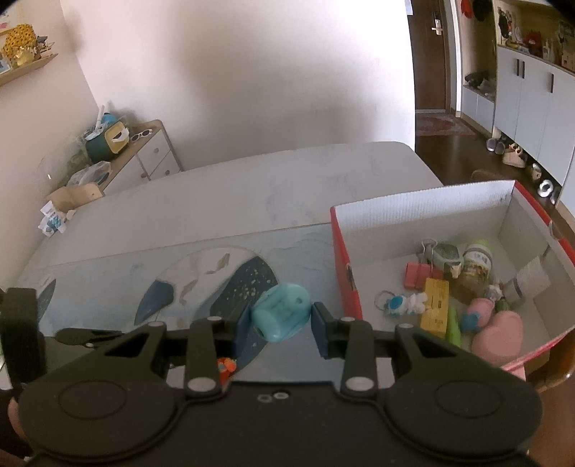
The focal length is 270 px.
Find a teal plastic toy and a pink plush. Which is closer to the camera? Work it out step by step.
Teal plastic toy: at (282, 310), depth ≈ 12.8 cm
Pink plush: at (498, 344), depth ≈ 20.6 cm
Comparison: 12.8 < 20.6
Closer: teal plastic toy
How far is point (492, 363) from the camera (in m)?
0.21
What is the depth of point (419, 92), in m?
2.24
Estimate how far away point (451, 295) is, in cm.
28.6
